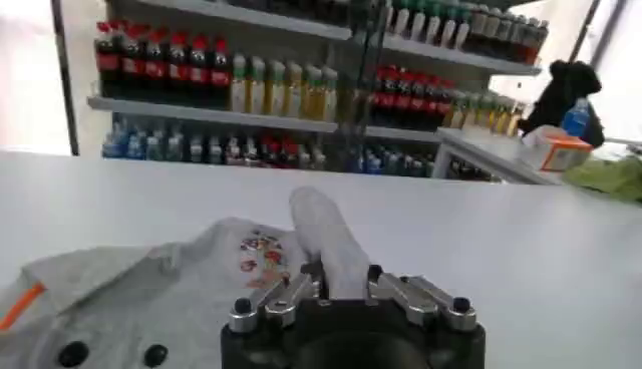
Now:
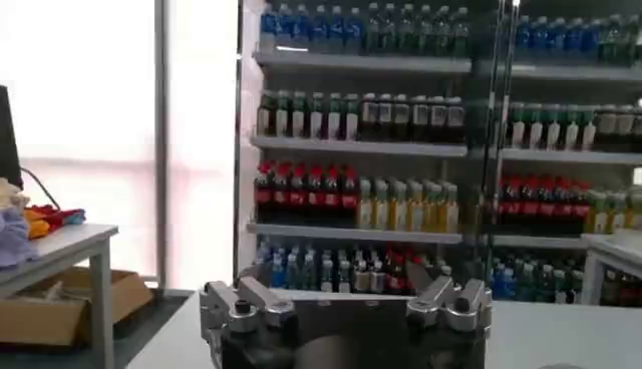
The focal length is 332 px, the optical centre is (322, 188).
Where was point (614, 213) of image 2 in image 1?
[467, 112]
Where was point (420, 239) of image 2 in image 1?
[297, 126]
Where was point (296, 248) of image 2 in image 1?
[159, 131]
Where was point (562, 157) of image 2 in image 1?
[436, 54]
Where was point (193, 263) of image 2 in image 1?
[31, 149]
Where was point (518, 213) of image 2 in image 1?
[391, 105]
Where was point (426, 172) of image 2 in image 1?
[309, 55]
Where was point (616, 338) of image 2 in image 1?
[434, 201]
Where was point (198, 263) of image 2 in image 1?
[38, 150]
